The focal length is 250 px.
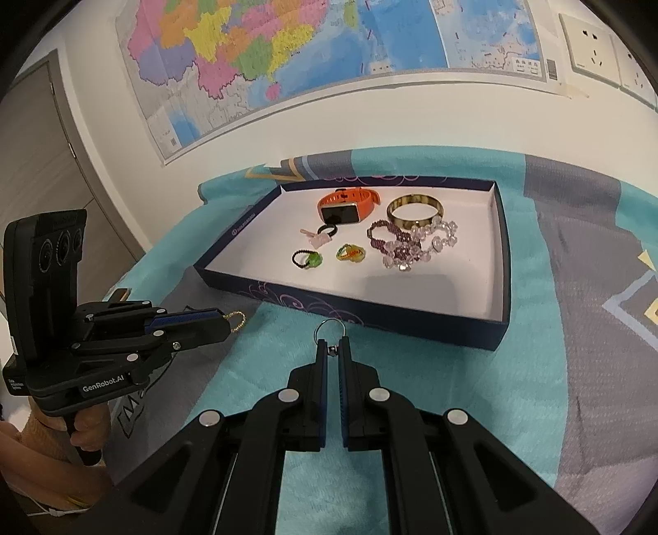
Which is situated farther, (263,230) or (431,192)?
(263,230)

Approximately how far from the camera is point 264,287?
204 millimetres

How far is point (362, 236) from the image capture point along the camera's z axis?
0.832ft

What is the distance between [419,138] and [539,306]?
27.4 cm

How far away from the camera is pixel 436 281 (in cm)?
18.7

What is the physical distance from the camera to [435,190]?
0.256m

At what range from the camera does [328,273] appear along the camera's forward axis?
0.751ft

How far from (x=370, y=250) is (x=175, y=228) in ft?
1.551

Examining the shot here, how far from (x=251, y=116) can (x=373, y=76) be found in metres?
0.244

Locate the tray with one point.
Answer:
(501,272)

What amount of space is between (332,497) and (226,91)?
1.916 ft

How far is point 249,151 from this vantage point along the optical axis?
17.50 inches

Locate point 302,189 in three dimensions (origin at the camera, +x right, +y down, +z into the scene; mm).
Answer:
(-40, -138, 345)

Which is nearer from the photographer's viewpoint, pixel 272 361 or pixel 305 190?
pixel 272 361

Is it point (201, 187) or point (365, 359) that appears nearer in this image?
point (365, 359)

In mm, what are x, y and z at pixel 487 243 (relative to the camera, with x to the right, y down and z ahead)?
(145, -38, 198)

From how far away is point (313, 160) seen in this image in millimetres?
383

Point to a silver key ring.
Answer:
[330, 329]

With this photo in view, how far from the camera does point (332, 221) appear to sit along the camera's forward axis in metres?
0.278
